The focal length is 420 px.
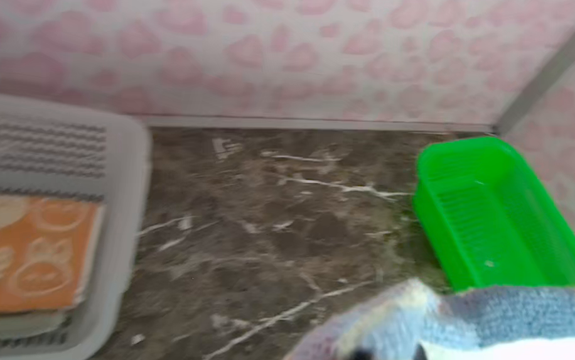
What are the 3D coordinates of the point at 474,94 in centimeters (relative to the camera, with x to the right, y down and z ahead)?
(41.0, -17.5, 85.6)

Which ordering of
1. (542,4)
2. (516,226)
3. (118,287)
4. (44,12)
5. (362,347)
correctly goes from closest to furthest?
(362,347), (118,287), (44,12), (542,4), (516,226)

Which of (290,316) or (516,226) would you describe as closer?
(290,316)

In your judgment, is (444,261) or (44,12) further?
(444,261)

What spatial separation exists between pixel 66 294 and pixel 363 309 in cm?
48.8

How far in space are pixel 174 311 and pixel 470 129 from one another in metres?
0.691

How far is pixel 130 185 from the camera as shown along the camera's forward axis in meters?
0.532

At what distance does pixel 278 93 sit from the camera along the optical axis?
747mm

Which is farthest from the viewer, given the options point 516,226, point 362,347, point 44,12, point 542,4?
point 516,226

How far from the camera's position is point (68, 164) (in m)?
0.602

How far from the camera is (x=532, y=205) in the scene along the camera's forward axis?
729 millimetres

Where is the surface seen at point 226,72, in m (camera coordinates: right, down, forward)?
(-0.088, -0.160, 0.689)

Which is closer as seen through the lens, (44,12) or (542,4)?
(44,12)

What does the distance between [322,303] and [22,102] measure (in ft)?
1.393

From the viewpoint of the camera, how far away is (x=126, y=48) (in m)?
0.627

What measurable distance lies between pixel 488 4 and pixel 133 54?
22.22 inches

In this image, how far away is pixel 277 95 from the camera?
0.750 metres

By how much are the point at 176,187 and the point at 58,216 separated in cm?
14.3

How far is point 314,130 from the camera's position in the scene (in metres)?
0.783

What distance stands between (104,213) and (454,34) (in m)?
0.592

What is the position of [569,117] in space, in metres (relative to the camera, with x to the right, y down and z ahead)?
(0.602, -0.122, 0.790)

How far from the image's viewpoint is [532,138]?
2.930 feet

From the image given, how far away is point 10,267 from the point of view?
20.83 inches
